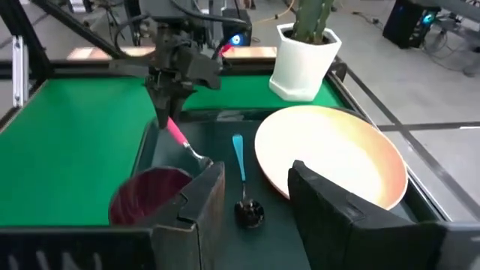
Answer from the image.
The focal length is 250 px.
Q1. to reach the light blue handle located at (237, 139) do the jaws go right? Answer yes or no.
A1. No

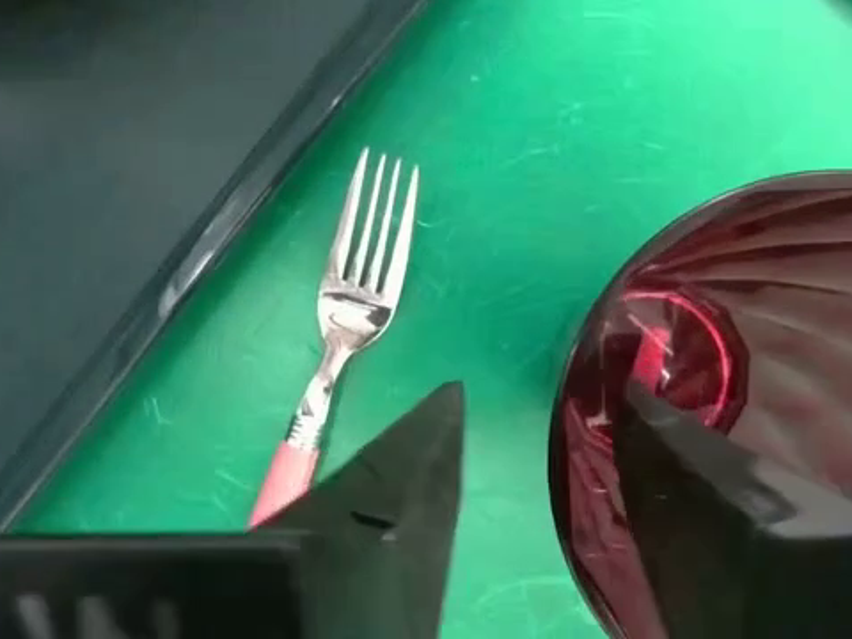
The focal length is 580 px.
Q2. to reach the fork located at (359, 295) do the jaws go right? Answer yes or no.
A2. No

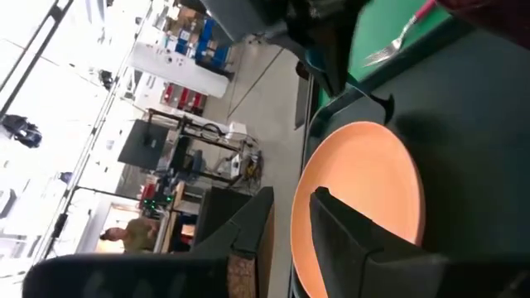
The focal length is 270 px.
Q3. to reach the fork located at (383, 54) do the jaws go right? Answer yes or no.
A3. Yes

